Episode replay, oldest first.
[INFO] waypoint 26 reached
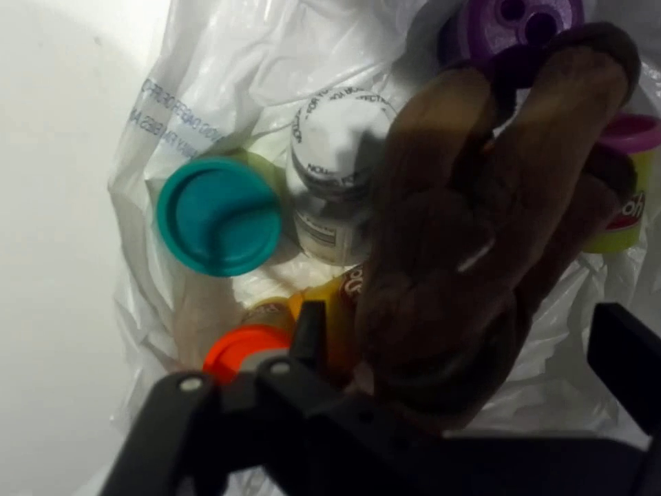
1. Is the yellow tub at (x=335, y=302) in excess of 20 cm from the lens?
yes
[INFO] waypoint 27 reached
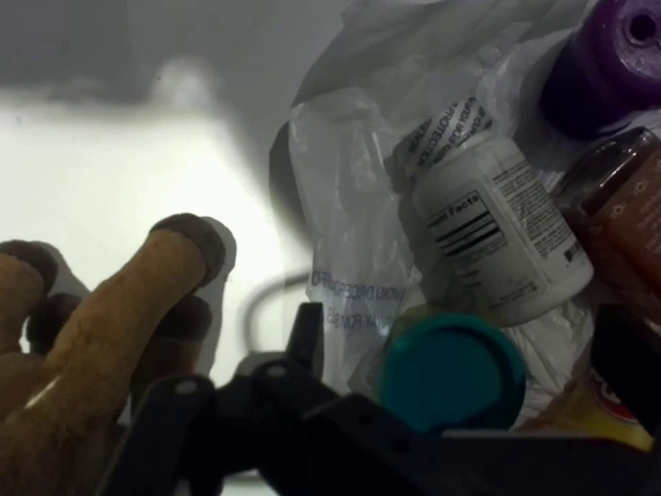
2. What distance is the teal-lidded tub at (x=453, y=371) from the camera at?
17.3 cm
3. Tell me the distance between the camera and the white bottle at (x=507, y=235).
17.7 cm
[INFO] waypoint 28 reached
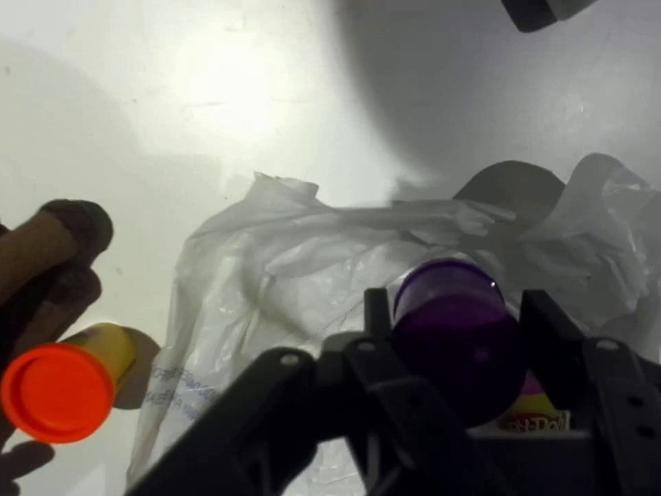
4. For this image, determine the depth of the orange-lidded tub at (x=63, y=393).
26.0 cm
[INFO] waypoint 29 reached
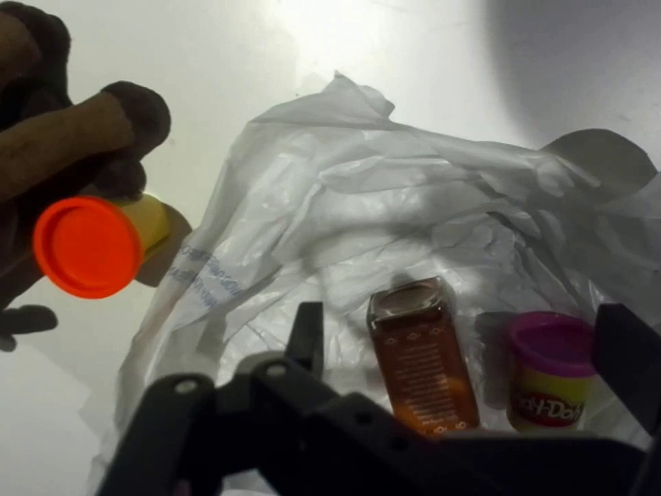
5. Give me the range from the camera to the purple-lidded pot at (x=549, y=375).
24.2 cm
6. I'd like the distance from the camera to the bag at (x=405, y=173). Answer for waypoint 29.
25.3 cm
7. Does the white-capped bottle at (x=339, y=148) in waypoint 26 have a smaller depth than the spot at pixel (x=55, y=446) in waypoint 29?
yes
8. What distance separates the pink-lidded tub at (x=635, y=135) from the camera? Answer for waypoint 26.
20.1 cm
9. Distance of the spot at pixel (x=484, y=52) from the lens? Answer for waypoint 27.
20.3 cm
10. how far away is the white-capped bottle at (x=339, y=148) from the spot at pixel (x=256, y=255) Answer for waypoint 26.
5.7 cm
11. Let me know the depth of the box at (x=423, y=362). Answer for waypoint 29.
25.3 cm
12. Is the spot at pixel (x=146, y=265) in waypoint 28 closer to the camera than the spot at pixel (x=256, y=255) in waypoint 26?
no
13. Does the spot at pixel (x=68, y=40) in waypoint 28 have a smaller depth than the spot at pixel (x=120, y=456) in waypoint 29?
no
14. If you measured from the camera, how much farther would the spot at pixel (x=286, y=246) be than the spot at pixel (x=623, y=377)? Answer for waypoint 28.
16.0 cm
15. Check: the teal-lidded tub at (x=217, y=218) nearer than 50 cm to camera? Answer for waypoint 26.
yes
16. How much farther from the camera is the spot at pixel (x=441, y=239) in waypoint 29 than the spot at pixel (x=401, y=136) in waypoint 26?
11.7 cm
